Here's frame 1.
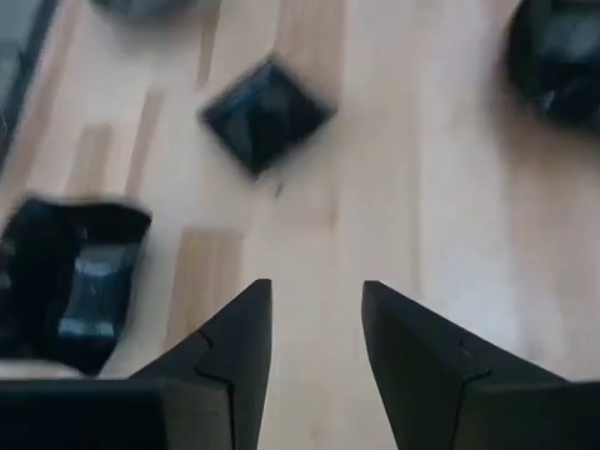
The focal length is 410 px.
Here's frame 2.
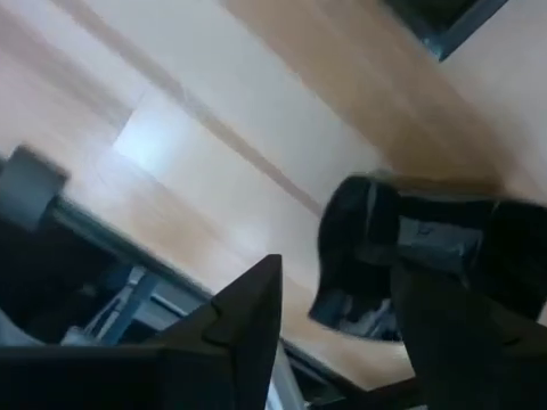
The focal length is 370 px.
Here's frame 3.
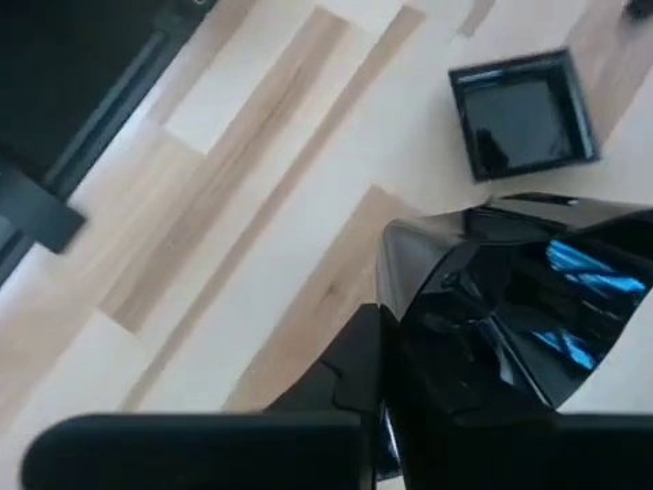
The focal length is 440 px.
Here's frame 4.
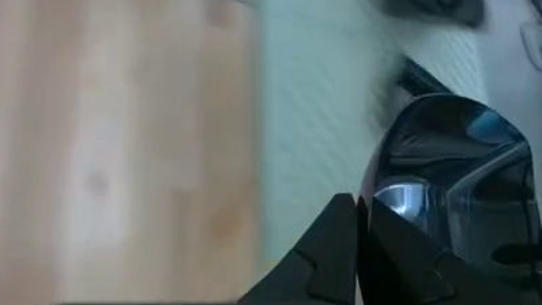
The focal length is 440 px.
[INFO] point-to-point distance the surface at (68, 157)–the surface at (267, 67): 15.7 centimeters.
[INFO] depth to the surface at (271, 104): 24.1 centimeters.
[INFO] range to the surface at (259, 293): 6.3 centimeters.
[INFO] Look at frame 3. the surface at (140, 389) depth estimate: 23.0 centimeters.
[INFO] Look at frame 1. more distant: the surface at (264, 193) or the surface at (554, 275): The surface at (264, 193).
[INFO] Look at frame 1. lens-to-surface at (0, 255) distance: 20.5 centimeters.
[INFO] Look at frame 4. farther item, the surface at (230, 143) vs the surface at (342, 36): The surface at (230, 143).
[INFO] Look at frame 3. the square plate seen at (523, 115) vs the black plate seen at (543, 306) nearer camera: The black plate.
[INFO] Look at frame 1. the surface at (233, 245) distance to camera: 22.9 centimeters.
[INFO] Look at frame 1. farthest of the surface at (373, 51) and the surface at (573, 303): The surface at (373, 51).
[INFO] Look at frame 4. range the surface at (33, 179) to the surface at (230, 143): 14.5 centimeters.
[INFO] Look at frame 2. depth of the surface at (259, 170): 16.9 centimeters.
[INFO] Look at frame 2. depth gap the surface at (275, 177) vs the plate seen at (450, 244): 3.1 centimeters.
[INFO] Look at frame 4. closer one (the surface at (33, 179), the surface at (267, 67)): The surface at (267, 67).
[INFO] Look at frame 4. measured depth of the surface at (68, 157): 31.2 centimeters.
